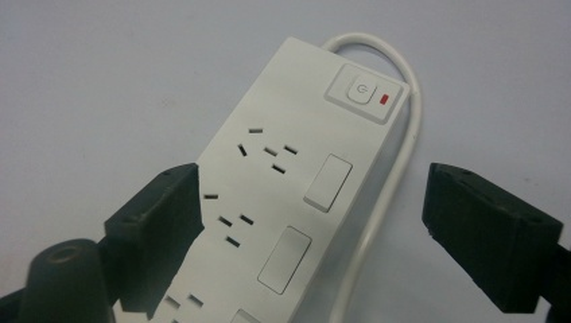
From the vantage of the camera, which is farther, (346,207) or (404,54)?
(404,54)

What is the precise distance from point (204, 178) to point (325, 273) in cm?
8.4

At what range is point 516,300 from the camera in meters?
0.068

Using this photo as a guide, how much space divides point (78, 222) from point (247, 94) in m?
0.131

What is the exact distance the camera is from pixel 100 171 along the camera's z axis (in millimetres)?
192

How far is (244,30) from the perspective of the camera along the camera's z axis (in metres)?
0.226

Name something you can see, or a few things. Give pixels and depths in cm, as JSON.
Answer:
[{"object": "power strip", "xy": [270, 195], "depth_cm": 15.1}, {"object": "red indicator", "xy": [384, 98], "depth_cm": 16.3}]

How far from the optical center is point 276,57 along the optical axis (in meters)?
0.183

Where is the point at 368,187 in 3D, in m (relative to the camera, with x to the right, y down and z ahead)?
(0.049, 0.016, 0.172)

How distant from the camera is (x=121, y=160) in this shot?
0.193 metres

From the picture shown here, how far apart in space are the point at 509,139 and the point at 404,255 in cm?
9.8

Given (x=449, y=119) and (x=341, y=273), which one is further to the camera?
(x=449, y=119)

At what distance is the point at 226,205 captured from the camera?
0.151 meters

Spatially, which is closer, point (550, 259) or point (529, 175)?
point (550, 259)

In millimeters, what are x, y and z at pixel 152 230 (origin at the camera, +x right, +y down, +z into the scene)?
(-30, 16, 67)

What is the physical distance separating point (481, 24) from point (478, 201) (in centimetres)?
19.4

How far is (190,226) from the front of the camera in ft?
0.286

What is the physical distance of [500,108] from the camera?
0.185 meters
